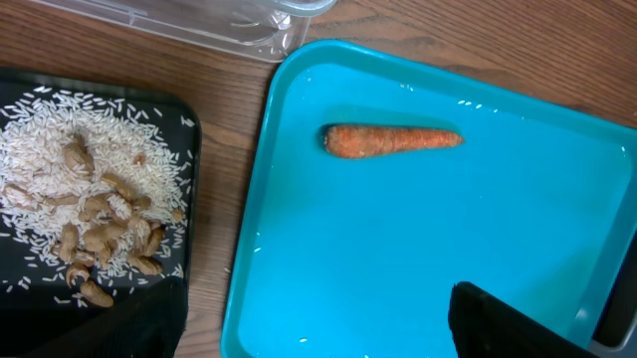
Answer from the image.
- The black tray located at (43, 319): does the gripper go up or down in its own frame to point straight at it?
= down
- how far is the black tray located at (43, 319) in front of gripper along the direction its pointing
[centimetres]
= 10.5
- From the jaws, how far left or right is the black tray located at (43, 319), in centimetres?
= 21.5 left
